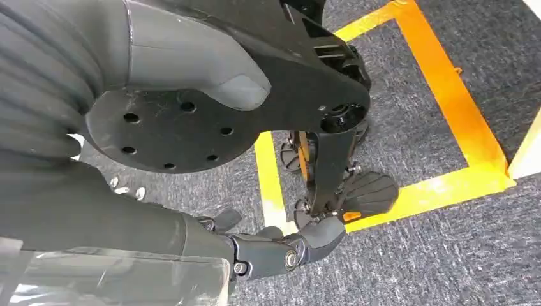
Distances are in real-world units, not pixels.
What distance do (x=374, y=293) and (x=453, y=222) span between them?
0.24m

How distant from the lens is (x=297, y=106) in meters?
0.27

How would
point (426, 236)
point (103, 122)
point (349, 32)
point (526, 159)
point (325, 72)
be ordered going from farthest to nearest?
point (349, 32) → point (426, 236) → point (526, 159) → point (325, 72) → point (103, 122)

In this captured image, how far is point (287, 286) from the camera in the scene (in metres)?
0.76

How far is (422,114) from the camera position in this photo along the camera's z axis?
29.47 inches

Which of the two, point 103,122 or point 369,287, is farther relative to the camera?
point 369,287

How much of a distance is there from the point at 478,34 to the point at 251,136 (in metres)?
0.87

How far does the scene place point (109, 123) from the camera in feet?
0.53

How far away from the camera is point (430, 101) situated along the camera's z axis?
0.75m

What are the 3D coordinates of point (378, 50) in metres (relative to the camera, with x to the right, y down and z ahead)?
(0.351, -0.340, 0.896)

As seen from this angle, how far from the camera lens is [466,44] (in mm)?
764

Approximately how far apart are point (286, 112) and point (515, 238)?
60.8cm

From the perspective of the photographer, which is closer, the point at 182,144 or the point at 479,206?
the point at 182,144

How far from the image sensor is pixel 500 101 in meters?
0.67

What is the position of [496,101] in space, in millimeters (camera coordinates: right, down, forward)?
(554, -131, 672)

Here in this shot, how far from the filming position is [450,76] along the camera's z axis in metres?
0.75

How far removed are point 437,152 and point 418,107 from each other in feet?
0.48

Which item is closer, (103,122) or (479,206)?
(103,122)

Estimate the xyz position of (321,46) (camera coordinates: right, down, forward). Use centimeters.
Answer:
(5.1, -10.8, 27.3)

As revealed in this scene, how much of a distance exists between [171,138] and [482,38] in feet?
2.99

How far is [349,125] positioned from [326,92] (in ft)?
0.30

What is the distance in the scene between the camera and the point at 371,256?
0.68m

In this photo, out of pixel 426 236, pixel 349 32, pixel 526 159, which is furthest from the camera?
pixel 349 32
